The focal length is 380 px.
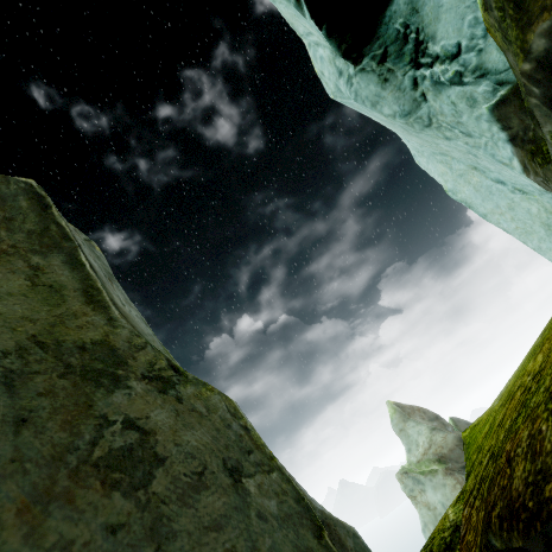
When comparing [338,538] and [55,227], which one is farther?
[338,538]

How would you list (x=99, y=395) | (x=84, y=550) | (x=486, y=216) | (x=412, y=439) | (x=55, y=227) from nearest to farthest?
(x=84, y=550) → (x=99, y=395) → (x=55, y=227) → (x=486, y=216) → (x=412, y=439)

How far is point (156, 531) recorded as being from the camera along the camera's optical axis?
2.52 ft

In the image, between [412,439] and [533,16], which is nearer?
[533,16]

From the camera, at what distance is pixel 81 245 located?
1747 millimetres

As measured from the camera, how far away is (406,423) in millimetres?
45047

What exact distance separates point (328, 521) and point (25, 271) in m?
2.13

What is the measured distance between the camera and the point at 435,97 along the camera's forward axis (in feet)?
7.47

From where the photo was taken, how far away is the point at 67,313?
1.23 metres

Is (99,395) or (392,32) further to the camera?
(392,32)

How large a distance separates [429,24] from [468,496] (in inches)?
86.3

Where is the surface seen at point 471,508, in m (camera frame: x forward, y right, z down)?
(1.14, 0.58, 0.70)

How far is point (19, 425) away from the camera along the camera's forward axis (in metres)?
0.80

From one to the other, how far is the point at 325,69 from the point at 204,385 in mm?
2308

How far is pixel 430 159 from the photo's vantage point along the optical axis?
11.6 ft

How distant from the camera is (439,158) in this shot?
11.1 feet

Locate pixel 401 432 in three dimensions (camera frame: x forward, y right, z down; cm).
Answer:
(4471, 1466, 1861)

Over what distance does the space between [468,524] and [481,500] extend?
0.10 m

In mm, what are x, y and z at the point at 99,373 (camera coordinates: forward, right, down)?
(1045, -507, 280)

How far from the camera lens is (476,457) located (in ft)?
4.60

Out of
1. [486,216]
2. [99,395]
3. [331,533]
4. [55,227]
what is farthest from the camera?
[486,216]

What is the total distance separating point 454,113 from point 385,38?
57 cm

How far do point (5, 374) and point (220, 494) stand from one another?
2.00ft
